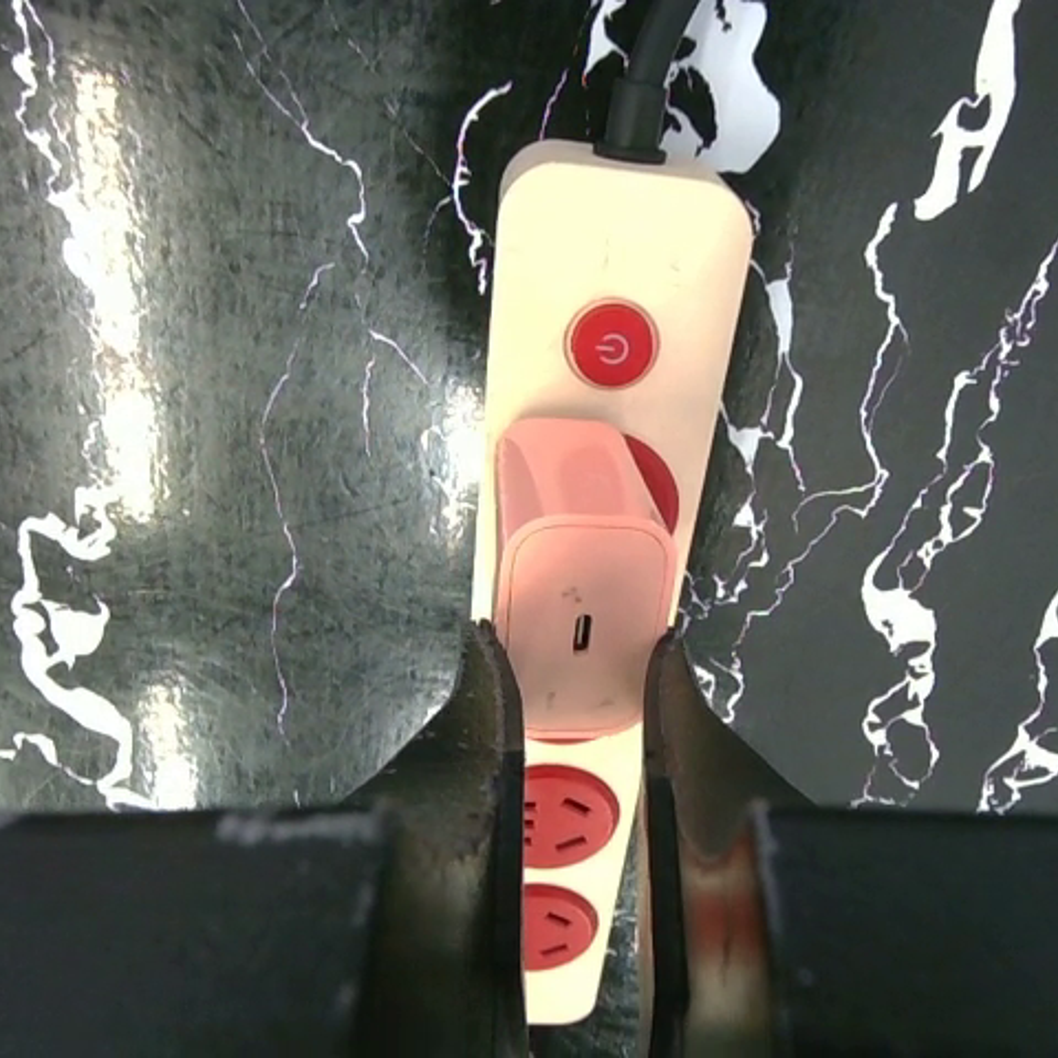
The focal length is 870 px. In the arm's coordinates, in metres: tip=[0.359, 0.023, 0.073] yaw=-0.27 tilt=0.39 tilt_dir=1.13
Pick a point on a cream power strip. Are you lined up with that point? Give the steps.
Cream power strip: at (622, 258)
Going straight down, the gripper lands at: (589, 650)
Offset right in the picture: about 0.009 m
Offset up in the picture: about 0.058 m
Picture right, in the arm's axes = (cos(yaw), sin(yaw)) = (cos(-0.27), sin(-0.27)) = (0.964, -0.267)
Picture up, in the arm's axes = (-sin(yaw), cos(yaw)) = (0.267, 0.964)
Move = offset right * picture right + offset up * picture up = 0.009 * (0.964, -0.267) + 0.058 * (0.267, 0.964) = (0.024, 0.054) m
New position = tip + move = (0.359, 0.023) + (0.024, 0.054) = (0.383, 0.077) m
Distance to move = sqrt(0.024^2 + 0.054^2) = 0.059 m
Lined up (within 0.02 m)? 0.059 >= 0.02, so no
